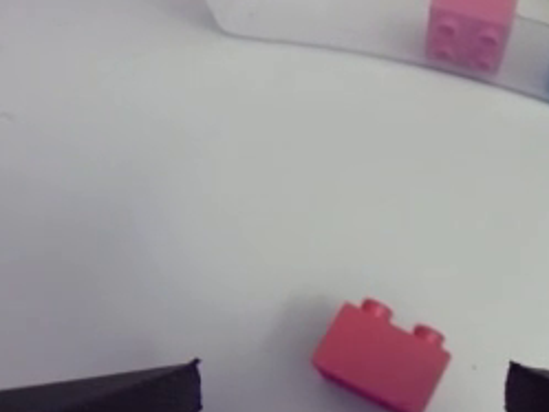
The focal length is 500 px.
<question>Work out how far the red two-stud duplo brick is from the camera's viewpoint. Roughly is fine. Reply in plain English.</question>
<answer>That's 120 millimetres.</answer>
